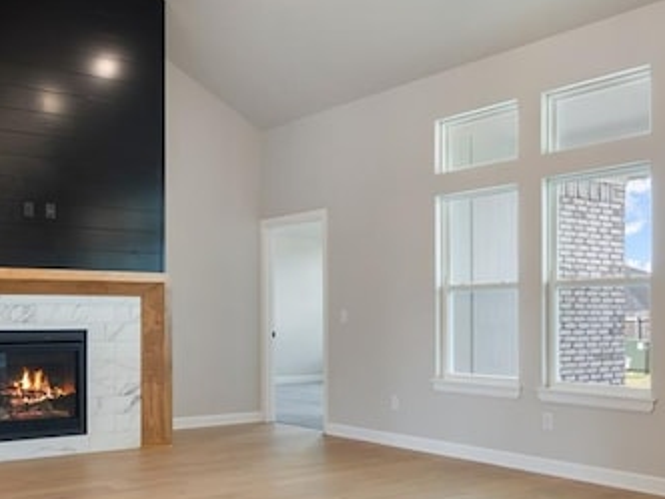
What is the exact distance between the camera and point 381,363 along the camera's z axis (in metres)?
6.75

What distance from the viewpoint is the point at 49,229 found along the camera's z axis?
5.71m

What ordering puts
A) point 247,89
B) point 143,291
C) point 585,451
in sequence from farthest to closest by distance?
point 247,89, point 143,291, point 585,451

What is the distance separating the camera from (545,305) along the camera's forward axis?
5726mm

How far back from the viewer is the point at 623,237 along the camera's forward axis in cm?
544

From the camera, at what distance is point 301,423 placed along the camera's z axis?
780 centimetres

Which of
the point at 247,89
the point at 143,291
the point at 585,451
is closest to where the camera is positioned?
the point at 585,451

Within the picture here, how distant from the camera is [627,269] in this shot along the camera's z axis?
17.7 ft

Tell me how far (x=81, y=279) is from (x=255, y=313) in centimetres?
246

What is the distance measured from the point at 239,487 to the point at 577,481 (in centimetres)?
234

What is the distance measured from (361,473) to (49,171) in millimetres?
3382

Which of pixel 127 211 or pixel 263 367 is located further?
pixel 263 367

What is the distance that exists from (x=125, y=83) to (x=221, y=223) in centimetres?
197

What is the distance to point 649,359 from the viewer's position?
5120mm

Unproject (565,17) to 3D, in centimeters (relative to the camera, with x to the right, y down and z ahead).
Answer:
(157, -158, 551)

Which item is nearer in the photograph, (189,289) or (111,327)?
(111,327)

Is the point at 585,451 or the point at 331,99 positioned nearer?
the point at 585,451

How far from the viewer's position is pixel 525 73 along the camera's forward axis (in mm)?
5915

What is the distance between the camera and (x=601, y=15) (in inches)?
214

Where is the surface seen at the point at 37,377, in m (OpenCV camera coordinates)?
(-2.45, 1.06, 5.83)

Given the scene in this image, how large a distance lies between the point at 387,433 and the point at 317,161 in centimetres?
275

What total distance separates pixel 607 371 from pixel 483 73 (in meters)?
2.48

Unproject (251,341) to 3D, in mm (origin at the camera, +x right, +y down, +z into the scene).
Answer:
(-881, 995, 7869)
